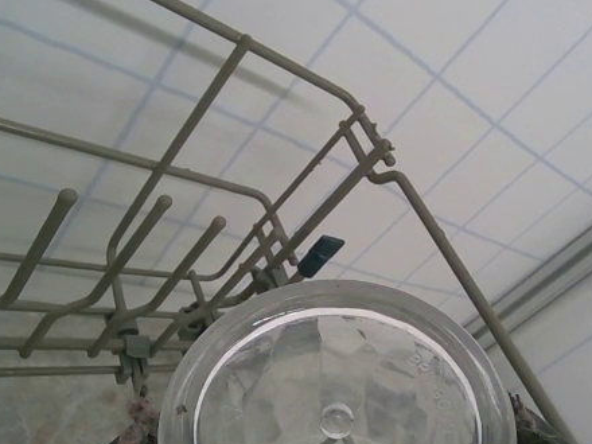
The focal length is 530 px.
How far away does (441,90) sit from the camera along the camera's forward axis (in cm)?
31.1

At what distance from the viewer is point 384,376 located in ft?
0.320

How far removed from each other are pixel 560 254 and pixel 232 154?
0.377 meters

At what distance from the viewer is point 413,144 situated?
0.337 m

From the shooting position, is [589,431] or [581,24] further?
[589,431]

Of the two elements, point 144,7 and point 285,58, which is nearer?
point 144,7

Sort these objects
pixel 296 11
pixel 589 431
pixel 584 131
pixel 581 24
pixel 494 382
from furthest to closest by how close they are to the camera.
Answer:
pixel 589 431 > pixel 584 131 > pixel 581 24 > pixel 296 11 > pixel 494 382

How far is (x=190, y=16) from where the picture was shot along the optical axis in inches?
9.05

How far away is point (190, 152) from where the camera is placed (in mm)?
285

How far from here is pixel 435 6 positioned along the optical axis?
10.59 inches

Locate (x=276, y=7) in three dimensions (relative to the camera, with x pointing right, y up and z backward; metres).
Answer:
(-0.008, 0.096, -0.244)

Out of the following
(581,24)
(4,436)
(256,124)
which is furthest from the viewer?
(581,24)

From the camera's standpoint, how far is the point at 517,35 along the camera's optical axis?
29.9cm

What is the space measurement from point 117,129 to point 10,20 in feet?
0.207

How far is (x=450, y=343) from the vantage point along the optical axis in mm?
96

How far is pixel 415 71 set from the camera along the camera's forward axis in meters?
0.295

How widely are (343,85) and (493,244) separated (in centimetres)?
25.0

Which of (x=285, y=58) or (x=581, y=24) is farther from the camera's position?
(x=581, y=24)

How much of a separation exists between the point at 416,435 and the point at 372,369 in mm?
14

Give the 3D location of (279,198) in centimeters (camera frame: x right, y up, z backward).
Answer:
(-1.0, 1.4, -32.7)

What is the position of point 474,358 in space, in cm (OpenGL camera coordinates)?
(3.3, -2.5, -9.3)

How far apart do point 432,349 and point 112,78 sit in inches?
7.91

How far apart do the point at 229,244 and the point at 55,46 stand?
0.525 ft
